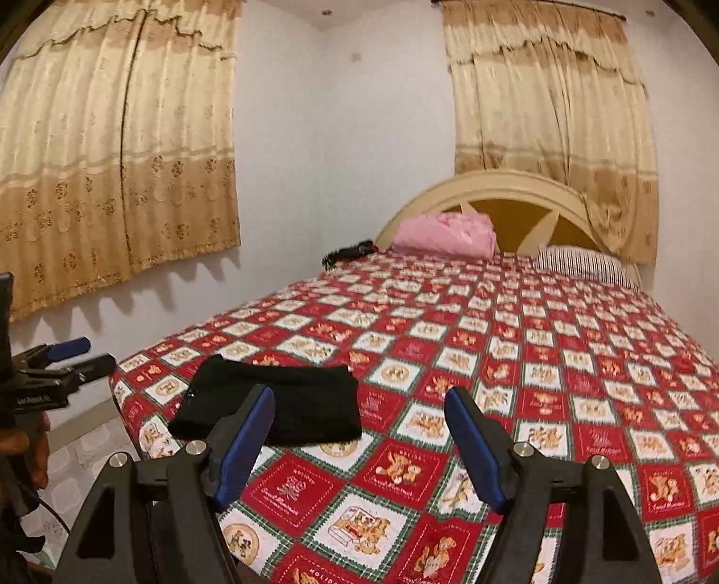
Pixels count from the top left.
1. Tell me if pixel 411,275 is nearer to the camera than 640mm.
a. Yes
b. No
b. No
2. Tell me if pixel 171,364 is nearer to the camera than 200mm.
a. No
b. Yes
a. No
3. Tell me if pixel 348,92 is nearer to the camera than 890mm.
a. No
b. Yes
a. No
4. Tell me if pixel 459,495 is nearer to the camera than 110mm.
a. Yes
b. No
b. No
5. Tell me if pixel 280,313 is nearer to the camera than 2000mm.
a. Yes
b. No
a. Yes
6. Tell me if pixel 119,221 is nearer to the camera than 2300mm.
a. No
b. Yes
b. Yes
